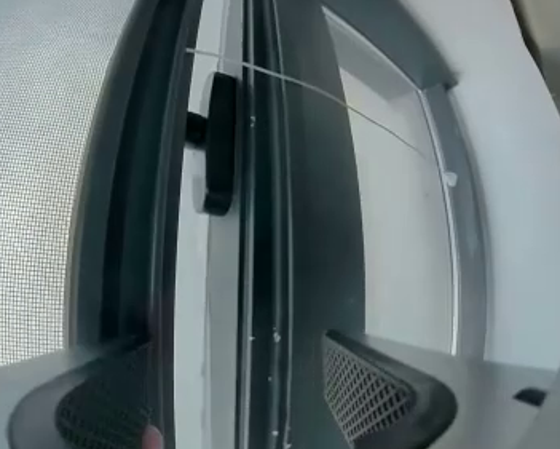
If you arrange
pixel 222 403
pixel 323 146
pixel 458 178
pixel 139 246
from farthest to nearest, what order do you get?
pixel 458 178 > pixel 323 146 > pixel 222 403 > pixel 139 246

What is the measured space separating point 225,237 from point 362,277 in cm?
10.9

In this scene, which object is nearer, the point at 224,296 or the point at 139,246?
the point at 139,246

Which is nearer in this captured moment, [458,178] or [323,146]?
[323,146]

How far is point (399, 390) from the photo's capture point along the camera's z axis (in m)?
0.059

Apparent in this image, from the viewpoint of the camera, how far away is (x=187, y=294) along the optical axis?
0.551 feet

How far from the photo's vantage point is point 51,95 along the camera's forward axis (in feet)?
0.407

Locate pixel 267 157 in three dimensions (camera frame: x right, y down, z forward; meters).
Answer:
(-0.008, -0.043, 0.152)

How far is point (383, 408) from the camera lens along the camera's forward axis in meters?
0.065

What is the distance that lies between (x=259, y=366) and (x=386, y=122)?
0.550 metres

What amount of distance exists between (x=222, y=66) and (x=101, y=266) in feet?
0.633

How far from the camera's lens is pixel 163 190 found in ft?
0.372

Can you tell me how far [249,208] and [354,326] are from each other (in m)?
0.115

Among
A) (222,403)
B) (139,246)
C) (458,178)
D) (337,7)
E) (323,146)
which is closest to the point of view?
(139,246)

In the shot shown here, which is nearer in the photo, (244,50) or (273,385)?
(273,385)

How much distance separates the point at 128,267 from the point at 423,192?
61.4cm

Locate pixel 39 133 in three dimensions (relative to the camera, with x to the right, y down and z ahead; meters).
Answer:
(-0.173, -0.069, 0.117)

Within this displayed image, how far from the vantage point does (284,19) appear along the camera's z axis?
0.597 feet

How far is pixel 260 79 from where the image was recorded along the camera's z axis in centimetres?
16.4

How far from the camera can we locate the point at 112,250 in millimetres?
98

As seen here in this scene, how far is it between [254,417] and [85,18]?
353mm

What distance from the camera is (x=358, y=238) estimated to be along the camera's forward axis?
187 millimetres

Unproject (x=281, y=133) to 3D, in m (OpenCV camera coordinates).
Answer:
(0.002, -0.060, 0.154)
